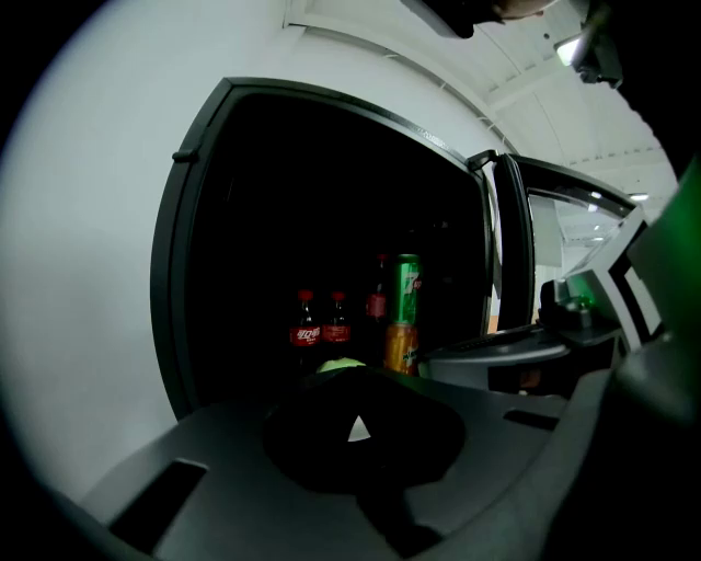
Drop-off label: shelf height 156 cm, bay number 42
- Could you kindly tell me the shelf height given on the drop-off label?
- 156 cm
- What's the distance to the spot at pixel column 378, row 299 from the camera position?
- Seen from the camera, the spot at pixel column 378, row 299 lies at a depth of 330 mm.
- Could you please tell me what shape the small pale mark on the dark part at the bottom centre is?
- It is triangular.
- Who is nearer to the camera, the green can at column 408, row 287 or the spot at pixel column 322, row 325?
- When the green can at column 408, row 287 and the spot at pixel column 322, row 325 are compared by distance to the camera, the closer is the green can at column 408, row 287.
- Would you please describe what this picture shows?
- A wide-angle view looks into a dark, open cabinet holding dark bottles with red labels and some cans, with a pale wall to the left and part of the gripper in the foreground.
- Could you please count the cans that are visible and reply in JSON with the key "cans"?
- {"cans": 2}
